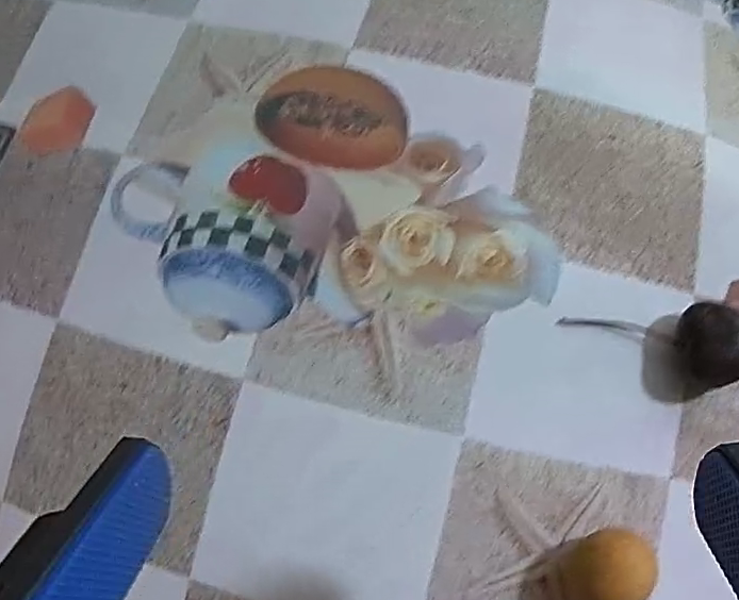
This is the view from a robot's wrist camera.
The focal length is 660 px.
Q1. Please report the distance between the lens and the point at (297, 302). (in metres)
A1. Approx. 0.199m.

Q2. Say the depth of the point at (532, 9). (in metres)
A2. Approx. 0.228m.

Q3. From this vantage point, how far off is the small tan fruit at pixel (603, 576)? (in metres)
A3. Approx. 0.155m.

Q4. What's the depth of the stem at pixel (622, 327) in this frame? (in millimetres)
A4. Approx. 195mm.

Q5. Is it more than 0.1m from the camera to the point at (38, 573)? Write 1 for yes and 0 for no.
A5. 0

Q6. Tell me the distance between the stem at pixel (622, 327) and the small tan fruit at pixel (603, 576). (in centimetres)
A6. Approx. 7.9cm.

